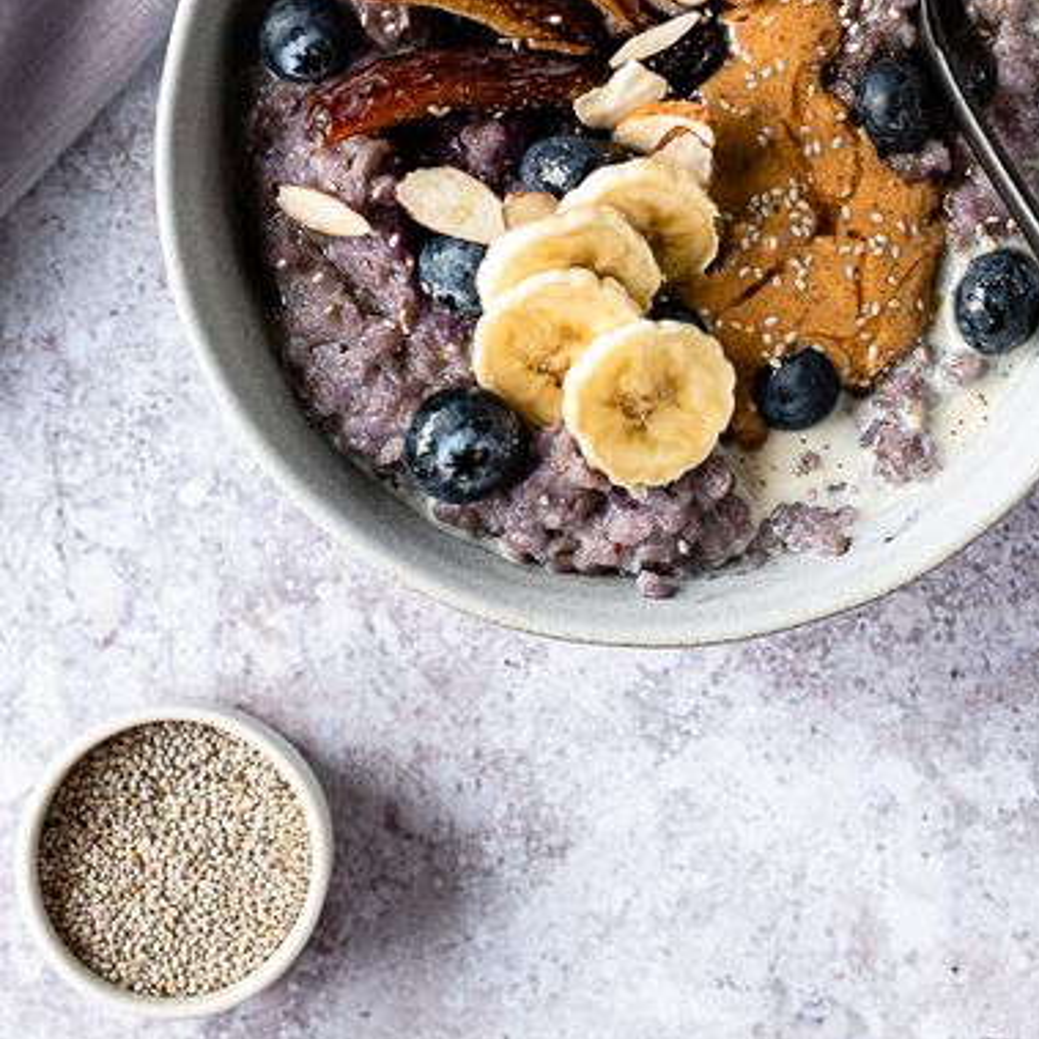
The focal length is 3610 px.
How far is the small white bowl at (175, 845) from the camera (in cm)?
62.5
